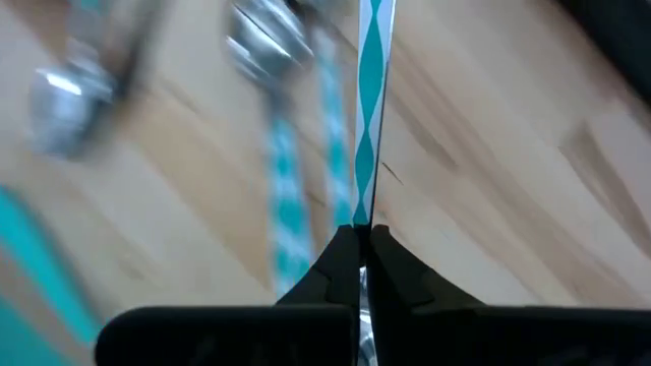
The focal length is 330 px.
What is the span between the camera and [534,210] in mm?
183

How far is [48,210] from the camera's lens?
0.20m

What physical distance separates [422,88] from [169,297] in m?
0.19

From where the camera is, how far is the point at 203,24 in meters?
0.18

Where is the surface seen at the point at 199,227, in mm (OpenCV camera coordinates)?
(-77, 25, 194)

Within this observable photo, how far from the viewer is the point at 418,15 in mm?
178

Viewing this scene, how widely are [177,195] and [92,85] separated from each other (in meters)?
0.08

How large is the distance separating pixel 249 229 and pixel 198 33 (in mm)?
115

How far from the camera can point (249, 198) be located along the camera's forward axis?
0.627ft

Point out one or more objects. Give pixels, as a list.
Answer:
- turquoise-striped spoon [367, 102]

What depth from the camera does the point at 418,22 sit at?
178 mm

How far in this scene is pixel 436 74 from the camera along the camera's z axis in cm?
18.0

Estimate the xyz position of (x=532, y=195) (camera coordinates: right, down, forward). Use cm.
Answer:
(11.3, 0.6, 18.3)

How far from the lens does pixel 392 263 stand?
76 millimetres

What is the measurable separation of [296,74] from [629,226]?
0.20 m
